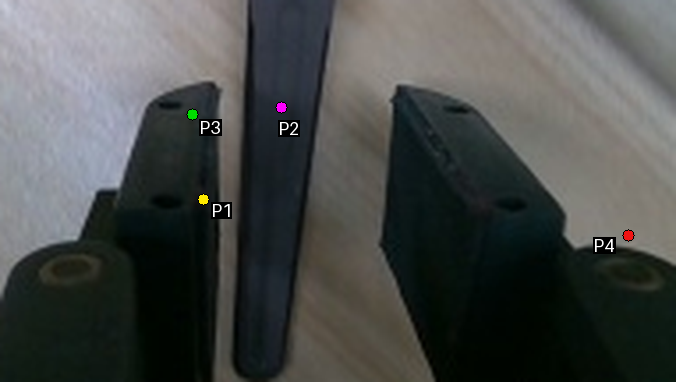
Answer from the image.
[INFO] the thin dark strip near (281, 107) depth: 10.8cm.
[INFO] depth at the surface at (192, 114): 8.7cm.
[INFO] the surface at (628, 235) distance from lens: 12.1cm.
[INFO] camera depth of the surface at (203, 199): 7.7cm.
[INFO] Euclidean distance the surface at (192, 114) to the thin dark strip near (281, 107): 2.2cm.
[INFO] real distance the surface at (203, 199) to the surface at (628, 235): 7.1cm.
